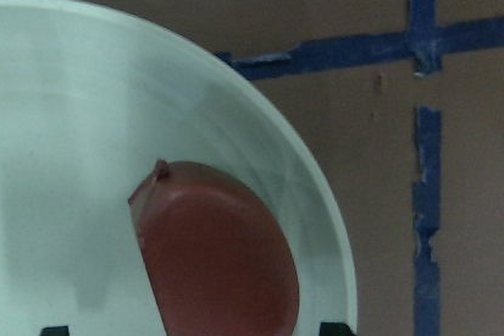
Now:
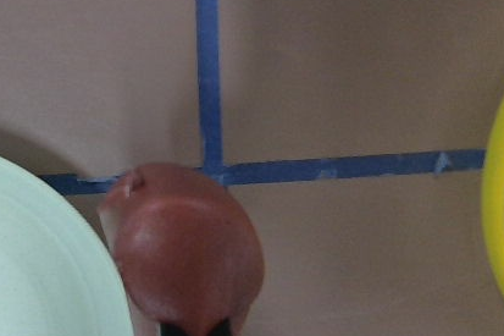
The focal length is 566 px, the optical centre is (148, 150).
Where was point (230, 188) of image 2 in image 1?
[444, 60]
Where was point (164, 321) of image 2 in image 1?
on the gripper
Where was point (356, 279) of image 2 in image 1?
out of view
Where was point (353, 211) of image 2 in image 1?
out of view
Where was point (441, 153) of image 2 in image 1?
out of view
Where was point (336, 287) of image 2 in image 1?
out of view
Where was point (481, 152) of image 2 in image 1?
out of view
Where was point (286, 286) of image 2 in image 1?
out of view
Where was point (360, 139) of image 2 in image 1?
out of view
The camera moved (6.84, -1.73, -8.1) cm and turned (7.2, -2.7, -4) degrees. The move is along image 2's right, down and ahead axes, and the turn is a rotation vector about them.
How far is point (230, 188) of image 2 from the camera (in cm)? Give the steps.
Match in image 1: (444, 60)
Lens distortion: small
Corrected for the turn = (444, 60) rotated by (-7.2, 2.7, 4) degrees = (479, 152)
Disparity in x = 479 - 230 = 249 px
Pixels from centre = 479 - 148 = 331 px
Depth = (focal length * move right - pixels from centre * move ahead) / disparity = (566 * 6.84 - 331 * (-8.1)) / 249 = (3871.44 - (-2681.1)) / 249 = 6552.54 / 249 = 26.3 cm
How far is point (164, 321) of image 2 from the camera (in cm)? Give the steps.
Match in image 1: it moves with the camera, so can't triangulate
Depth ≈ 15.2 cm
